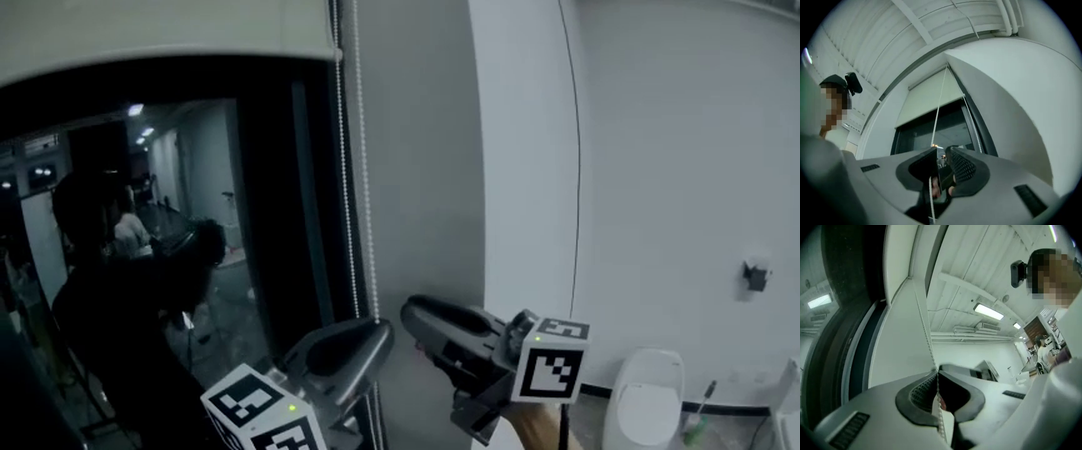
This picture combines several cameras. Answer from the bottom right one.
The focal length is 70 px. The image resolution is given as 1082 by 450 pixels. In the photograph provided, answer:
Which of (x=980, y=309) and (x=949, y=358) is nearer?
(x=980, y=309)

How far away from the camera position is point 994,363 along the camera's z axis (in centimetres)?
229.2

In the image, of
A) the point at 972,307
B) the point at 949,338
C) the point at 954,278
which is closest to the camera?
the point at 954,278

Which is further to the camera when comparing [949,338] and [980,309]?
[949,338]

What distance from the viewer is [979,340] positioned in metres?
2.616

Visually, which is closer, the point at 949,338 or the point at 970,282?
the point at 970,282

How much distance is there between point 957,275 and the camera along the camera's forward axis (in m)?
1.085

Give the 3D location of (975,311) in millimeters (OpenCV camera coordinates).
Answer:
(794, -592, 1505)

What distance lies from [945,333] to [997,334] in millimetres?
2362

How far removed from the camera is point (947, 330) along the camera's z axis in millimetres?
2364

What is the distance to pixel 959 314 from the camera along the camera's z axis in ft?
6.163

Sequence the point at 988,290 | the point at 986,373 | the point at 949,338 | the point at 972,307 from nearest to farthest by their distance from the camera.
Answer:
1. the point at 986,373
2. the point at 988,290
3. the point at 972,307
4. the point at 949,338

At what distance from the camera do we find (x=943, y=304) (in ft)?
5.171

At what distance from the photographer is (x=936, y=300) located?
4.843ft

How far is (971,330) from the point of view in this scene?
232.8 cm

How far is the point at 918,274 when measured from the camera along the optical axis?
723 mm

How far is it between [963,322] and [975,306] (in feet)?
2.508

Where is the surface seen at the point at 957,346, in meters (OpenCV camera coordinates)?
(0.565, 0.304, 2.424)

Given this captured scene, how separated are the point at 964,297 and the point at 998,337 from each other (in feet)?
7.703

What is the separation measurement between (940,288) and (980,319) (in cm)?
161.3

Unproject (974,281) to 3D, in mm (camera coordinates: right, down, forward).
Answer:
(701, -1163, 1195)

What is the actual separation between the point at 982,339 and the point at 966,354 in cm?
83.5

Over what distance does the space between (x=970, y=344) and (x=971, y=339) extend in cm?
16.8
